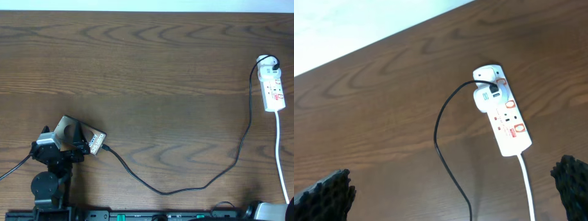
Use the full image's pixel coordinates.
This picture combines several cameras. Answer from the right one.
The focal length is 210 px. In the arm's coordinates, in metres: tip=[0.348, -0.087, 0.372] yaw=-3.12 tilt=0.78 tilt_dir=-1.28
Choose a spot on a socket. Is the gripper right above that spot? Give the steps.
Socket: pixel (504, 118)
Going straight down, the gripper lands at: (491, 174)
Error right in the picture ≈ 0.036 m
Error up in the picture ≈ 0.114 m
Picture right, in the arm's axes = (cos(yaw), sin(yaw)) = (cos(-3.12), sin(-3.12)) = (-1.000, -0.022)
Picture up, in the arm's axes = (-sin(yaw), cos(yaw)) = (0.022, -1.000)
Move = error right × picture right + error up × picture up = 0.036 × (-1.000, -0.022) + 0.114 × (0.022, -1.000) = (-0.033, -0.115) m
Goal = tip + move = (0.348, -0.087) + (-0.033, -0.115) = (0.315, -0.202) m
Length of the move = √((-0.033)² + (-0.115)²) = 0.120 m
Lined up (within 0.02 m)? 0.120 ≥ 0.02, so no
